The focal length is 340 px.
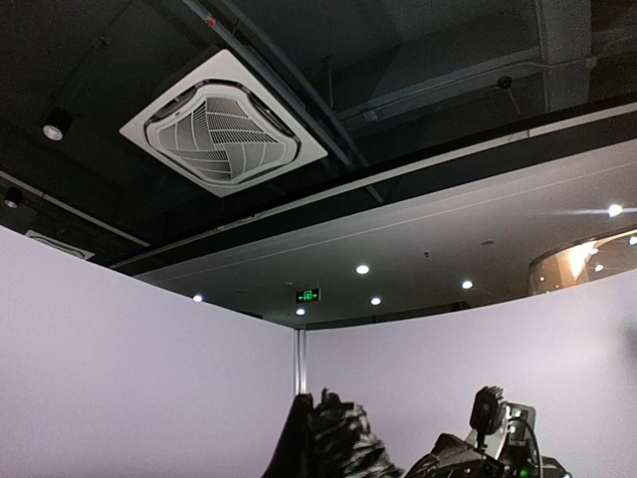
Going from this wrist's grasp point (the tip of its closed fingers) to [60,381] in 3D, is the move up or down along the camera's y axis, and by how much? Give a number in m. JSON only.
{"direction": "down", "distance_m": 0.186}

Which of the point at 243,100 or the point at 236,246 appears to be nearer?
the point at 243,100

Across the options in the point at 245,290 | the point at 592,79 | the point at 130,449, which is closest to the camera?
the point at 130,449

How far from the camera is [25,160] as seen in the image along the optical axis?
2.633 meters

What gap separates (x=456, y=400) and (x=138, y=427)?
0.722 metres

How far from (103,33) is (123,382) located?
2.526m

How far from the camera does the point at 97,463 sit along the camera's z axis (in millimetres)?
408

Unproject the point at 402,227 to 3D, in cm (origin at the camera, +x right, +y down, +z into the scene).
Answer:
(73.8, -5.9, 281.4)

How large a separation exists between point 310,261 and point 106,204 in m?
2.546

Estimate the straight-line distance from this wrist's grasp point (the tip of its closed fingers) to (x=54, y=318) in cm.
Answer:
54.5

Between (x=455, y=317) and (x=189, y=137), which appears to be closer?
(x=455, y=317)

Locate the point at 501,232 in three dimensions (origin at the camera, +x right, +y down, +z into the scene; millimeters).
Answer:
(1693, -18, 2786)

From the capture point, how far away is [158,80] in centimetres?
231.6

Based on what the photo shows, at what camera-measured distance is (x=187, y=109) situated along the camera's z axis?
164.9 centimetres

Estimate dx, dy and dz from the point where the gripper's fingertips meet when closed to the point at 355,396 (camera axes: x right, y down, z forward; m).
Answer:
(0.112, 0.399, 0.773)

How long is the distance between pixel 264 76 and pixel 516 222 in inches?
93.53

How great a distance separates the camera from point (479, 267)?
3.452 metres

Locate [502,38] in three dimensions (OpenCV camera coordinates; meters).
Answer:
(1.210, -1.272, 1.720)

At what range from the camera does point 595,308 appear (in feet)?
2.090

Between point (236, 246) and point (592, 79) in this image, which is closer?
point (592, 79)

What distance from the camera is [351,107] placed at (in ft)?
7.042

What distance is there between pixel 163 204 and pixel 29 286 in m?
3.287

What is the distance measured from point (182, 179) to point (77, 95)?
1.378 metres

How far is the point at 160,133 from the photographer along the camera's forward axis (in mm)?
1803

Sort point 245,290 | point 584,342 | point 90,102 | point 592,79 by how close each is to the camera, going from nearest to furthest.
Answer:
point 584,342 < point 592,79 < point 90,102 < point 245,290

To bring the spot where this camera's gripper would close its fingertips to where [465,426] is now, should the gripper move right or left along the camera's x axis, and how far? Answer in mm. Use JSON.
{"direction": "right", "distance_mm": 370}

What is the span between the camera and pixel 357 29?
6.505 ft
